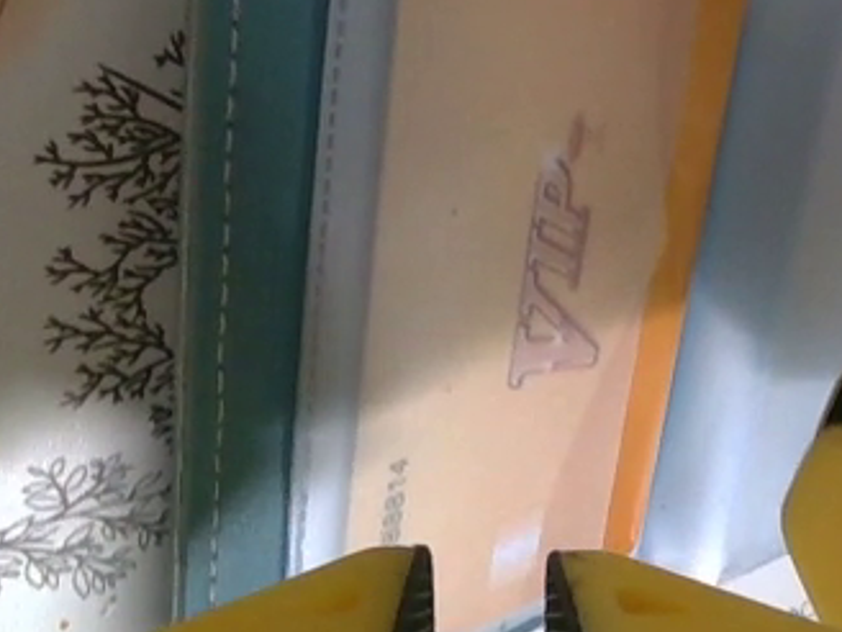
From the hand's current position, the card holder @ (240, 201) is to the left.
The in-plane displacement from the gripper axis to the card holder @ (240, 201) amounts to 2.3 cm to the left and 3.5 cm up.
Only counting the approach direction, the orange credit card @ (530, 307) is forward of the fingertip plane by 3.2 cm.
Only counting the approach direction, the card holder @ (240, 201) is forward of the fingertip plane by 1.3 cm.
